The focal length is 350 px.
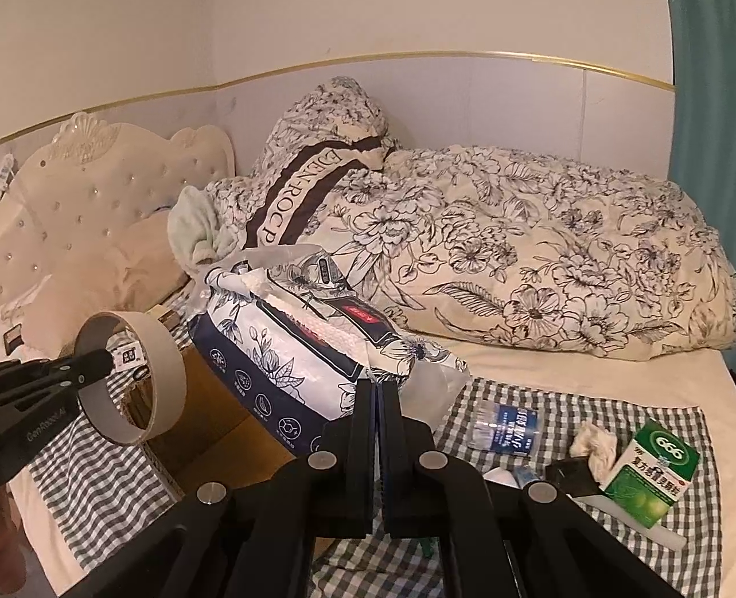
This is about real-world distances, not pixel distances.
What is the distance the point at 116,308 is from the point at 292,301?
0.700 m

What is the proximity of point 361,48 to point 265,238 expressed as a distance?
100.7cm

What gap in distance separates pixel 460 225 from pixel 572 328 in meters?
0.267

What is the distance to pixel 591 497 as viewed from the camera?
0.299 meters

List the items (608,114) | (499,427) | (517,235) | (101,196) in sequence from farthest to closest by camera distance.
(101,196)
(608,114)
(517,235)
(499,427)

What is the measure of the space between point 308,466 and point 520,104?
1.267m

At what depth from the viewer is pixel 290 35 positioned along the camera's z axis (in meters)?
1.248

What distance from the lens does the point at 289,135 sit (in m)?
0.886

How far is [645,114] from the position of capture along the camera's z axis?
77.1 centimetres

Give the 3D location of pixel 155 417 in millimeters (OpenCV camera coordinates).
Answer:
(-114, 63, 158)

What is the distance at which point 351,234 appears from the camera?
2.065 ft

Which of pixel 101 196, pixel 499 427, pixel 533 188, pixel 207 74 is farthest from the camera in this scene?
pixel 207 74

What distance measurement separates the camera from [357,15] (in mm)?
1080

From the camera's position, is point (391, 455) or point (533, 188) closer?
point (391, 455)

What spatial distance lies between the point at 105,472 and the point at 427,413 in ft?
1.621

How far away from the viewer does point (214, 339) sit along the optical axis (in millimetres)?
152

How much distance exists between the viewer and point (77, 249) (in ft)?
3.453

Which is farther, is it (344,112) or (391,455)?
(344,112)

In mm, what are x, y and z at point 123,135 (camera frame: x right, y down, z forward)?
(-1075, -717, 1158)

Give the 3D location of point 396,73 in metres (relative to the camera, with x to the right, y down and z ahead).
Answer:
(0.103, -0.850, 1.141)

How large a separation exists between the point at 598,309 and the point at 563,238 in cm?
16.9

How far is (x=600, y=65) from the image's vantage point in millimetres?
775

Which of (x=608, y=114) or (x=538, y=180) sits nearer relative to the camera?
(x=538, y=180)
